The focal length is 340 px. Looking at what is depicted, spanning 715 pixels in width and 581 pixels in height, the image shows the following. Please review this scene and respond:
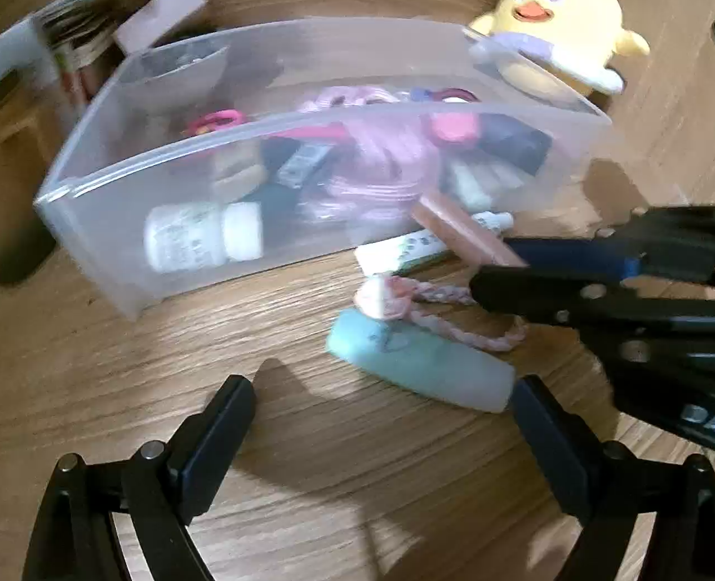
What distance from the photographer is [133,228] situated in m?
0.100

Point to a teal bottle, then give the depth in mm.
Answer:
[423, 363], 119 mm

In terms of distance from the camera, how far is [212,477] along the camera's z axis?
0.254 feet

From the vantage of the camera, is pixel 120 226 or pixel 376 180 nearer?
pixel 120 226

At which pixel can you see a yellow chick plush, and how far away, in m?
(562, 21), 0.203 m

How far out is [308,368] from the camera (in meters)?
0.129

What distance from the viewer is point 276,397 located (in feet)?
0.400

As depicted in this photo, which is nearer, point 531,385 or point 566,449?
point 566,449

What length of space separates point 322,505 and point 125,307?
115 millimetres

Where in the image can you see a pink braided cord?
(440, 310)

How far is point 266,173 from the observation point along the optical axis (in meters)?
0.107

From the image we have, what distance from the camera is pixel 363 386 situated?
0.126 m

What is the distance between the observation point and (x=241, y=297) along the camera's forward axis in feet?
0.479

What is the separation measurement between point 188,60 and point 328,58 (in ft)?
0.334

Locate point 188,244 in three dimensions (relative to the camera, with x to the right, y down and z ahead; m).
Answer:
(-0.066, -0.017, 0.120)

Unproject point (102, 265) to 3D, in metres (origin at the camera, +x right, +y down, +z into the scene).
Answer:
(-0.099, -0.009, 0.104)

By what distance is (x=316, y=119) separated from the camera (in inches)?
3.75

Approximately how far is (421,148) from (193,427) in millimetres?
122

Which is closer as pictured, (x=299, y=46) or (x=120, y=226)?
(x=120, y=226)

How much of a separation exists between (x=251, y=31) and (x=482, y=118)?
17.1 centimetres
